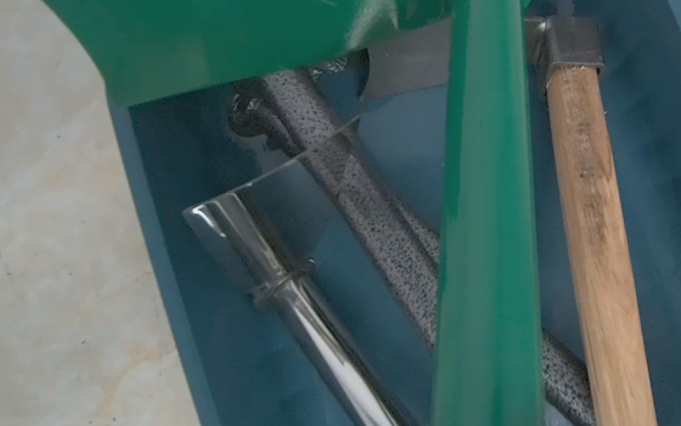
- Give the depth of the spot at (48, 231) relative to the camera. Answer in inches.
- 12.3 inches.
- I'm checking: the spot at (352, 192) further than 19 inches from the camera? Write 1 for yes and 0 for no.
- 0
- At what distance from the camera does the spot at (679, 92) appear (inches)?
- 8.1 inches.
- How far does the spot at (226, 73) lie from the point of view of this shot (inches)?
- 7.2 inches.
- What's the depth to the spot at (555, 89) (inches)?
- 8.5 inches.
